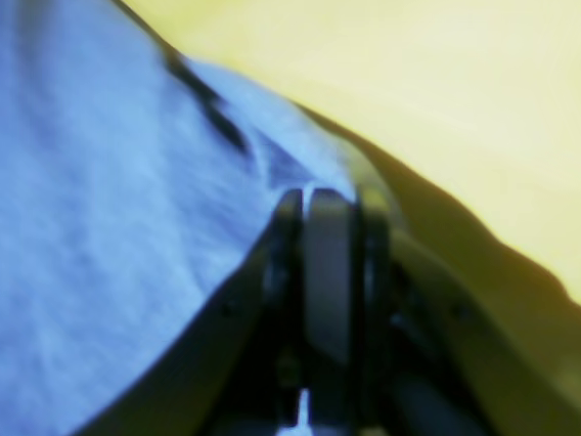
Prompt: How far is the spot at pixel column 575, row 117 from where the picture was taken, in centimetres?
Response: Approximately 13.5 cm

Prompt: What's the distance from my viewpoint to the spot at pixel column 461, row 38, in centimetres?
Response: Approximately 15.7 cm

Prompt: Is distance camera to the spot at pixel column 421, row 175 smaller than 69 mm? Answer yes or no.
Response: No

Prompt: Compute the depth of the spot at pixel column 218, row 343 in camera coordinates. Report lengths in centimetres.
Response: Approximately 7.8 cm

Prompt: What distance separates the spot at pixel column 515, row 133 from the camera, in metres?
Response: Approximately 0.143 m

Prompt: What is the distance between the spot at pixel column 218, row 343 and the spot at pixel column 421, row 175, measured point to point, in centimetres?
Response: Approximately 9.4 cm

